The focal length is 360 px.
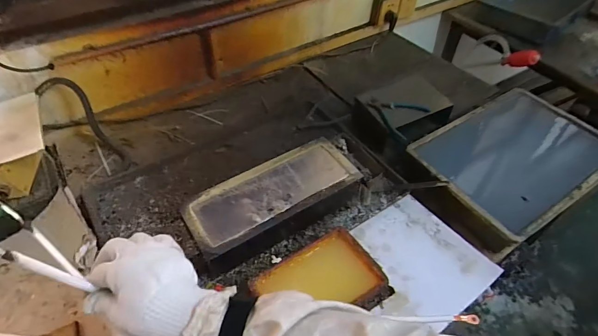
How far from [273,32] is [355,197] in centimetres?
60.9

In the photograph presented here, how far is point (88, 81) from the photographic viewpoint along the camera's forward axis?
2.871ft

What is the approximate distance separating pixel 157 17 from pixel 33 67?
29.6 centimetres

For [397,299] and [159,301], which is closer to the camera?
[159,301]

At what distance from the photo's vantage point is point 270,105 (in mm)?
1046

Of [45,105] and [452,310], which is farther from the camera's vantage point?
[45,105]

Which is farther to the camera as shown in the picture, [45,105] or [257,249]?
[45,105]

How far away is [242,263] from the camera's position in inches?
27.39

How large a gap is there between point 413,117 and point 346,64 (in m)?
0.39

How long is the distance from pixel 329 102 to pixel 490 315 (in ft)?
4.26

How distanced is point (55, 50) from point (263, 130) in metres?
0.51

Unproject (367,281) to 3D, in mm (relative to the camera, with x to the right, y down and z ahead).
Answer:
(119, 197, 629)

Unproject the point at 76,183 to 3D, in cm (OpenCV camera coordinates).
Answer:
(-53.0, 3.6, 86.0)

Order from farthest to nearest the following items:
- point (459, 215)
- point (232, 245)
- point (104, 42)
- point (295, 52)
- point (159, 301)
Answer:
point (295, 52) → point (104, 42) → point (459, 215) → point (232, 245) → point (159, 301)

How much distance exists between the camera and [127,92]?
975 millimetres

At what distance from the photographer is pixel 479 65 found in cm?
141.4

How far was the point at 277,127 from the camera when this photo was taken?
3.176 ft

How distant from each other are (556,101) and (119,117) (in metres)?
2.42

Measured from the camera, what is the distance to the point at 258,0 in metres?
1.02

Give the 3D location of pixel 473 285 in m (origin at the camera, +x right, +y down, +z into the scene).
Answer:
(0.329, 0.222, 0.679)

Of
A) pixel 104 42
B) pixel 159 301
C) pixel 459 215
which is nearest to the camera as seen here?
pixel 159 301

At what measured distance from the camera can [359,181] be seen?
2.437ft

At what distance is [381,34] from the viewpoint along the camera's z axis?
1340 millimetres
